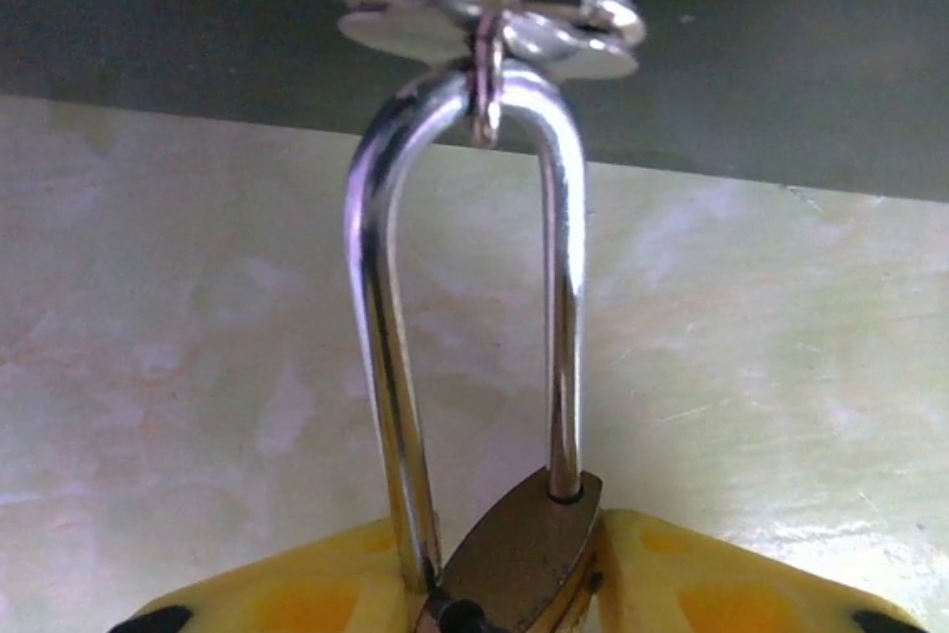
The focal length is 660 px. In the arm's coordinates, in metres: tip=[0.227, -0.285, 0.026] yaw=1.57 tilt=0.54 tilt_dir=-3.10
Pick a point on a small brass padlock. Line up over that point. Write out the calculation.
Small brass padlock: at (500, 615)
Going straight down, the gripper lands at: (517, 503)
Offset right in the image ≈ -0.001 m
Offset up in the image ≈ -0.006 m
Image right, in the arm's axes = (cos(yaw), sin(yaw)) = (cos(1.57), sin(1.57)) = (0.001, 1.000)
Image up, in the arm's axes = (-sin(yaw), cos(yaw)) = (-1.000, 0.001)
Move = offset right × image right + offset up × image up = -0.001 × (0.001, 1.000) + (-0.006) × (-1.000, 0.001) = (0.006, -0.001) m
Goal = tip + move = (0.227, -0.285) + (0.006, -0.001) = (0.233, -0.286) m
Distance to move = √(0.006² + (-0.001)²) = 0.006 m
Lined up before moving (within 0.02 m)? 0.006 < 0.02, so yes
